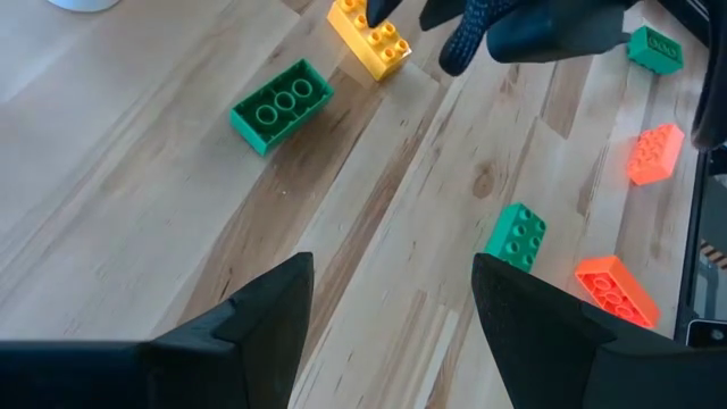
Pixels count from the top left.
Operator: If a zoomed-in crop is centered on the red-orange block seen at <652, 163> and I want it on the yellow block seen at <382, 50> instead, which way do I slide the crop, left or right?
[A] left
[B] right
Robot: [A] left
Operator: An instruction says 'move ___ from the yellow block seen at <382, 50> to reach the red-orange block seen at <652, 163>' in the camera's view. Which word would make it wrong, left or right?
[A] right
[B] left
Robot: [B] left
Operator: In a camera coordinate system whose z axis points into the scene, would the red-orange block seen at <652, 163> sit at a higher z than the green block seen at <281, 106>?
[A] yes
[B] no
Robot: [A] yes
